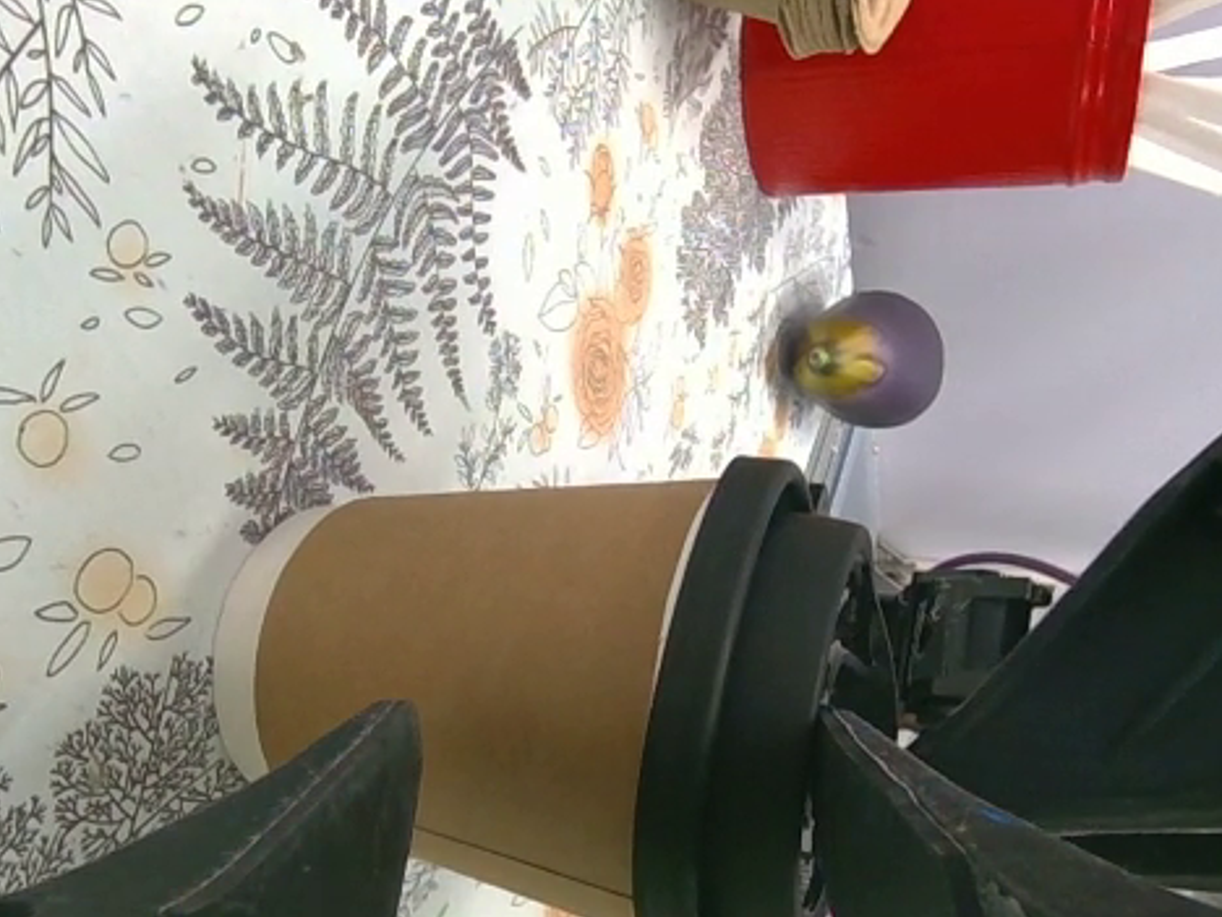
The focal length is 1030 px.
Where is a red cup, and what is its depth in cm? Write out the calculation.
Pixel: (1003, 82)
Opposite edges: (742, 85), (1139, 69)
Span in pixels = √((1139 - 742)² + (85 - 69)²) = 397 px
True span ≈ 15.2 cm
Distance from the camera = focal length · true span / span in pixels = 1030 · 15.2 / 397 = 39.4 cm
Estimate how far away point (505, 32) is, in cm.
25.3
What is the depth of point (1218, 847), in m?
0.189
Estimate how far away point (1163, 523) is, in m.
0.174
